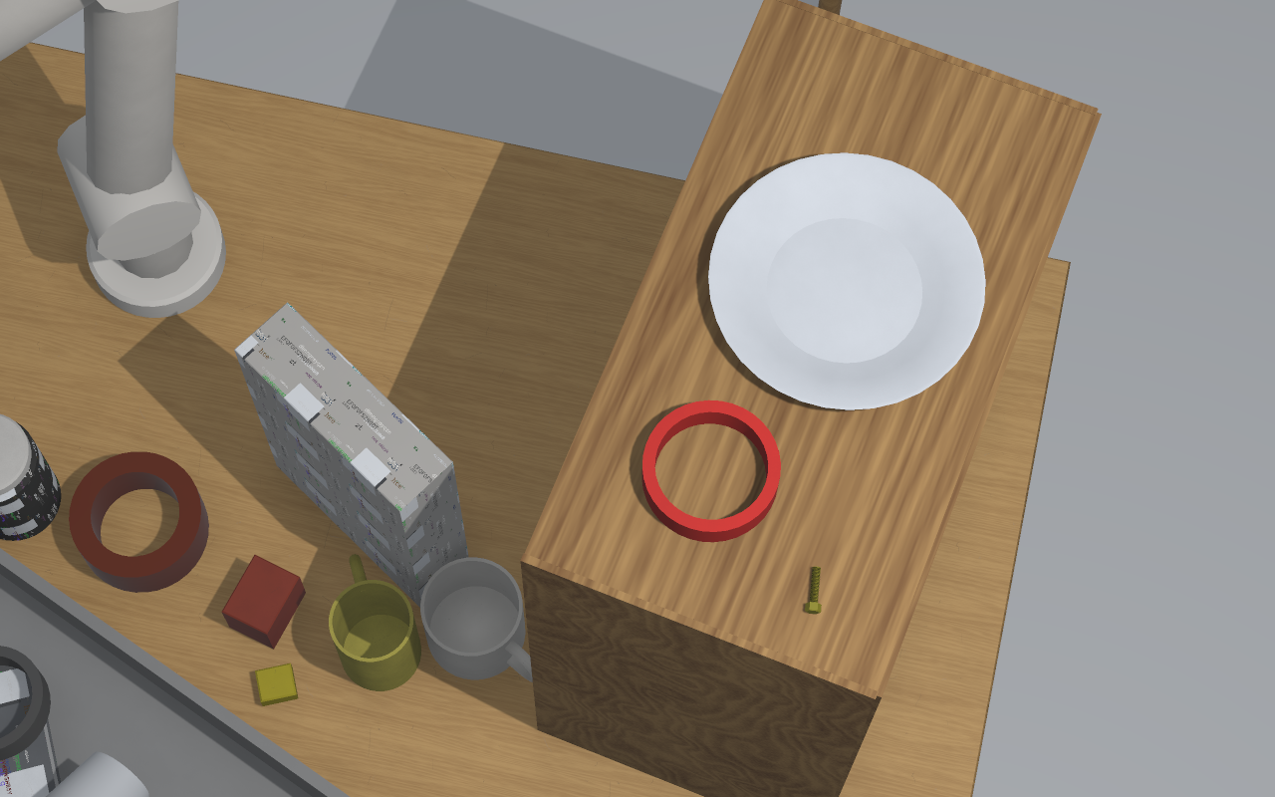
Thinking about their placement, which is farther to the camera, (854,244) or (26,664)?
(26,664)

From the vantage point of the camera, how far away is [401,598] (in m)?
2.200

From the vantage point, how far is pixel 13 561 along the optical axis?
223.2cm

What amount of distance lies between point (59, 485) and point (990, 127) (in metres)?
0.914

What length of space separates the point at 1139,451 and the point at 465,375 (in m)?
1.156

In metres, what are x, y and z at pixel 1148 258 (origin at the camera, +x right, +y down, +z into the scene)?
(0.641, -0.175, 3.321)

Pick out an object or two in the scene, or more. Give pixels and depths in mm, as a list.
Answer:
- plate [847, 281]: 1845 mm
- mug [475, 620]: 2293 mm

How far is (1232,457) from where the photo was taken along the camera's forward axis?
3234 mm

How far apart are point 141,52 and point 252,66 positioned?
141.2cm

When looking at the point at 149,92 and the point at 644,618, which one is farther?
the point at 149,92

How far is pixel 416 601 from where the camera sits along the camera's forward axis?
2.287 m

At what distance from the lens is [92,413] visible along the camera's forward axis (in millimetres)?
2356

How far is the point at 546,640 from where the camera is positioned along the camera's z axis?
1.954 m

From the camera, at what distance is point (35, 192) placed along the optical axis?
2.428 meters

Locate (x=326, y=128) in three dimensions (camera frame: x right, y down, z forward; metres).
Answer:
(-0.288, -0.250, 2.453)

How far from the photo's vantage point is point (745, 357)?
180.5 cm

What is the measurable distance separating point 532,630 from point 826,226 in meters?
0.368

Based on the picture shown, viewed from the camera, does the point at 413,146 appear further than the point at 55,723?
Yes
